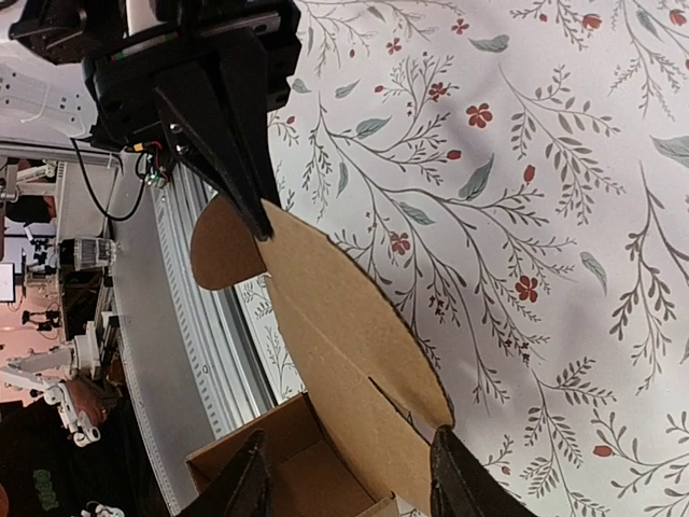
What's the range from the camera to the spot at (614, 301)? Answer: Approx. 5.9 inches
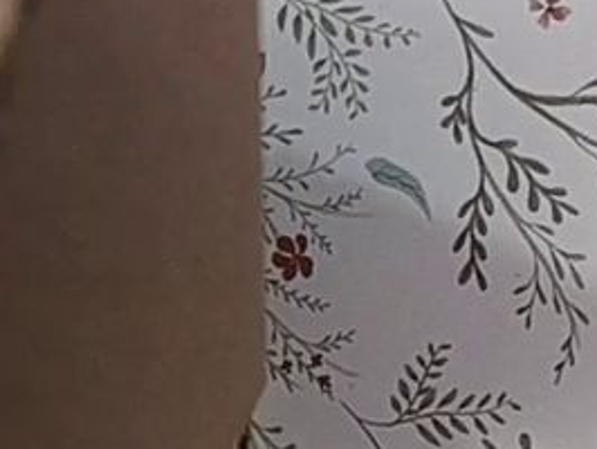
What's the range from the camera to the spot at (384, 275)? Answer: Approx. 8.3 inches
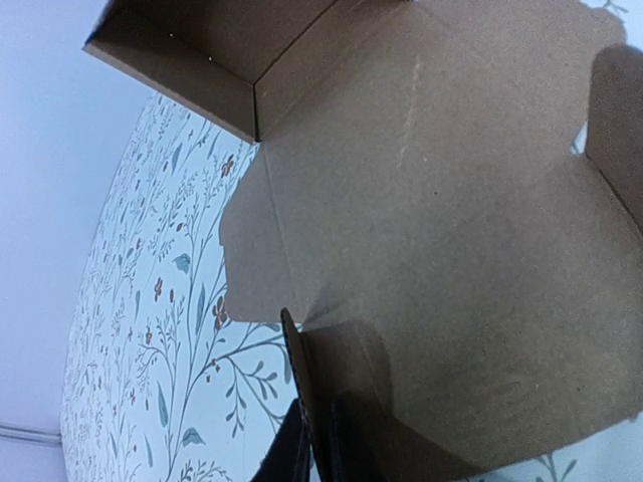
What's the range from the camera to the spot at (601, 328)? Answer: Approx. 2.2 inches
